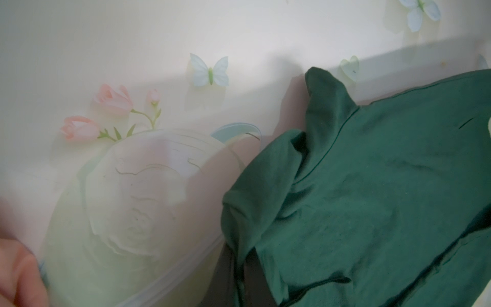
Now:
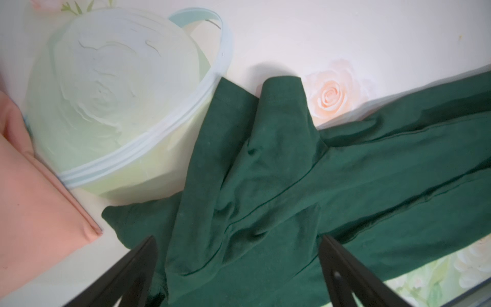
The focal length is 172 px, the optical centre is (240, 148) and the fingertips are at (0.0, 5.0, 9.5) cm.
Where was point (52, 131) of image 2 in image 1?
[74, 274]
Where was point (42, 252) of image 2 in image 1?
out of view
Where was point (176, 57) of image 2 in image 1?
[218, 171]
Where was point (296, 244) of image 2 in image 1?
out of view
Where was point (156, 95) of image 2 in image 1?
[197, 213]
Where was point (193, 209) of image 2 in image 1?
out of view
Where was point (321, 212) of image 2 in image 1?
[356, 303]
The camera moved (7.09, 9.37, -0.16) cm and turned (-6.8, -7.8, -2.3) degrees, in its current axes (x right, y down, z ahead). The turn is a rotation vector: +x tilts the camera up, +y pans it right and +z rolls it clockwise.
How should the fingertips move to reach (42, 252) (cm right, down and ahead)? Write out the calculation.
Same point in image 1: out of view, so can't triangulate
Depth ≈ 16.7 cm
Right of the camera ≈ -19.2 cm
Down from the camera ≈ 9.6 cm
From the fingertips = (right, down, depth) − fingertips = (-19.2, 9.6, 16.7) − (0.0, 5.0, 9.5) = (-19.2, 4.6, 7.2) cm
Between the fingers? no
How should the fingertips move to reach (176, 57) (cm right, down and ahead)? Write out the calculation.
Same point in image 1: (218, 171)
Lens distortion: small, but non-square pixels can throw off triangulation
Depth ≈ 18.8 cm
Right of the camera ≈ -7.0 cm
Down from the camera ≈ -9.3 cm
From the fingertips = (right, down, depth) − fingertips = (-7.0, -9.3, 18.8) − (0.0, 5.0, 9.5) = (-7.0, -14.3, 9.3) cm
Between the fingers? no
